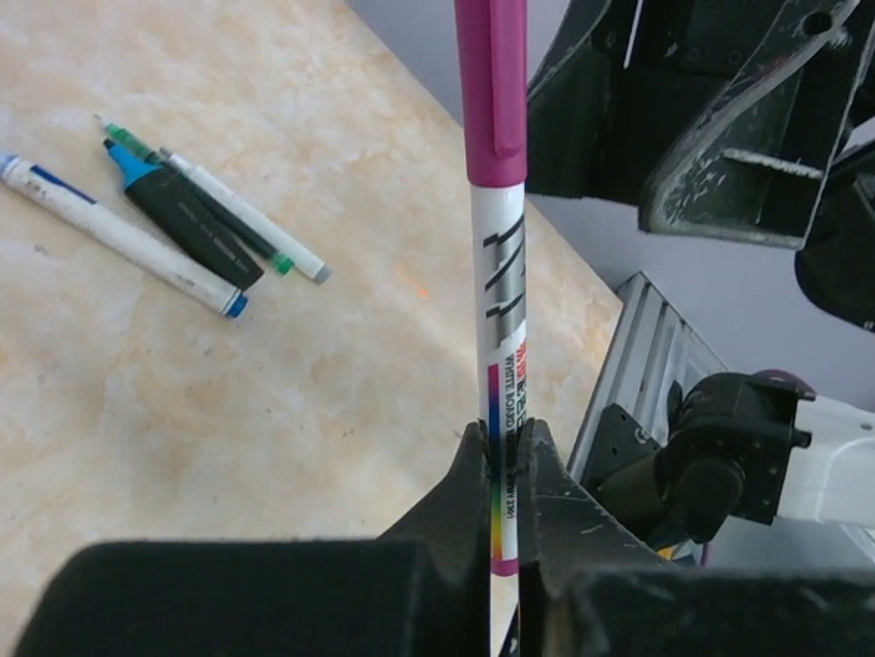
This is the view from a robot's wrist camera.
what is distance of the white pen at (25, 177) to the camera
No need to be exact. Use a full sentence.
Relative to the camera, the white pen at (25, 177) sits at a depth of 28 cm.

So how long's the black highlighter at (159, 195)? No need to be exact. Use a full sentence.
Measured end to end, the black highlighter at (159, 195) is approximately 10 cm.

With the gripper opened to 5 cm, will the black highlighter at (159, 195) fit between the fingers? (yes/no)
yes

